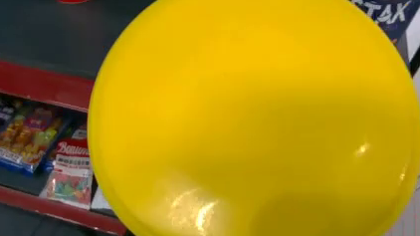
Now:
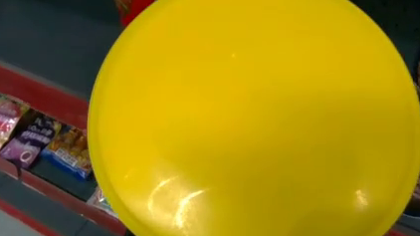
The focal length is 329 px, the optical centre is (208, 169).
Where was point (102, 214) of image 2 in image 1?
[58, 205]
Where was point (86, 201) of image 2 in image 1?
[38, 195]
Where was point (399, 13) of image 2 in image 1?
out of view
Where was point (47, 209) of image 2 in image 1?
out of view
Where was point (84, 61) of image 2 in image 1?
[25, 34]
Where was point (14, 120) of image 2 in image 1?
out of view
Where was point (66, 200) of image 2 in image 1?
[16, 199]
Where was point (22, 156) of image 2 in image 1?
out of view
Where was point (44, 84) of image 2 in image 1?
out of view
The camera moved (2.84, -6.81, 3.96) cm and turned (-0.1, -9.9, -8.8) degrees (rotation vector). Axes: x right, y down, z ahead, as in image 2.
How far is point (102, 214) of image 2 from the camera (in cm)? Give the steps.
Same point in image 1: (58, 205)
Lens distortion: small
With the camera's turn undone = (58, 205) rotated by (0.1, 9.9, 8.8) degrees = (119, 184)
Parallax in y = 184 - 214 = -30 px
Pixels from centre = 184 - 169 = 15 px
Depth = (focal length * move down - pixels from centre * move ahead) / parallax = (329 * (-6.81) - 15 * 3.96) / (-30) = (-2240.49 - 59.4) / (-30) = -2299.89 / (-30) = 76.7 cm
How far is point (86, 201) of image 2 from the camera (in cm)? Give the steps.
Same point in image 1: (38, 195)
Lens distortion: small
With the camera's turn undone = (38, 195) rotated by (0.1, 9.9, 8.8) degrees = (103, 172)
Parallax in y = 172 - 201 = -29 px
Pixels from centre = 172 - 169 = 3 px
Depth = (focal length * move down - pixels from centre * move ahead) / parallax = (329 * (-6.81) - 3 * 3.96) / (-29) = (-2240.49 - 11.88) / (-29) = -2252.37 / (-29) = 77.7 cm
